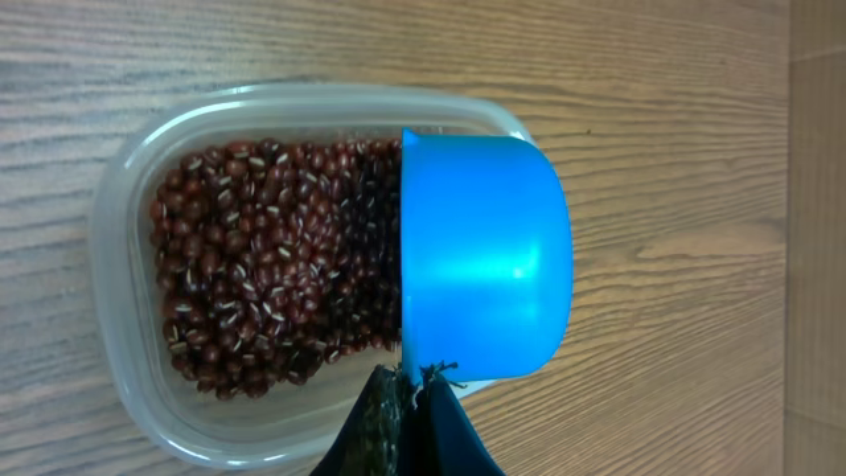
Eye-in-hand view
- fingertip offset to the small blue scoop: 0.021 m to the right / 0.010 m up / 0.025 m forward.
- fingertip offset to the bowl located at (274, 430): 0.070 m to the left / 0.099 m down / 0.075 m forward.
